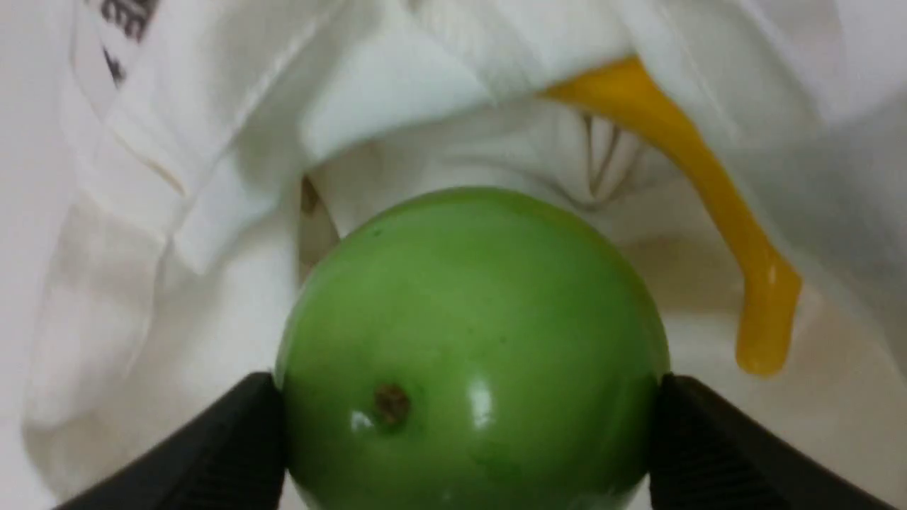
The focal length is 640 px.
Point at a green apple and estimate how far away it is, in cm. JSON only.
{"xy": [473, 360], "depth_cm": 9.5}
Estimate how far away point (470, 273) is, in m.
0.100
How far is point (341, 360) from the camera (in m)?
0.101
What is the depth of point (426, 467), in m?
0.095
